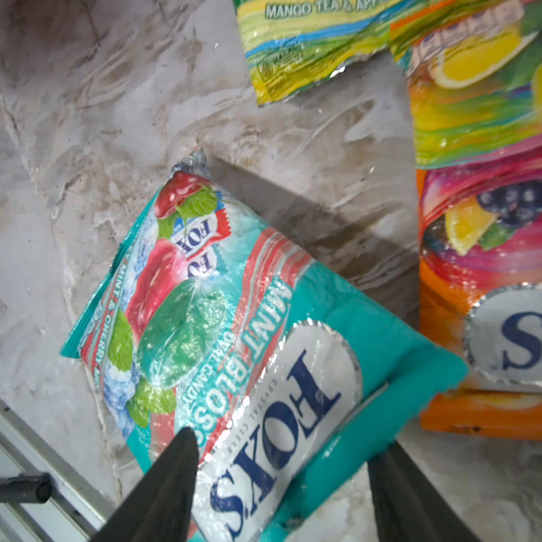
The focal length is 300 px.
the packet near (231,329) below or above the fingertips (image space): Above
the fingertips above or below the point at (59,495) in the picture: Above
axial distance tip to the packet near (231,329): 0.03 meters
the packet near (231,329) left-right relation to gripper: Left
